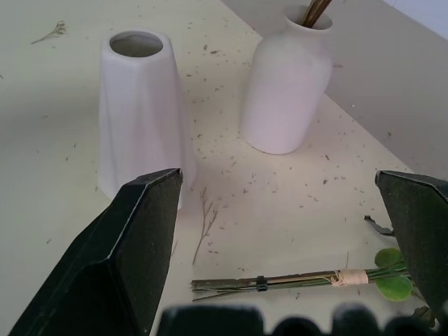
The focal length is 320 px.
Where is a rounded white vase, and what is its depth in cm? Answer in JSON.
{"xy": [291, 69], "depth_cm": 27.0}
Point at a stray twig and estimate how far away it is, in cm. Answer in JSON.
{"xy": [207, 210], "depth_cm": 28.3}
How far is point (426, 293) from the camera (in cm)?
7.8
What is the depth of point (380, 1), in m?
0.736
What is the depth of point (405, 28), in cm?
66.0
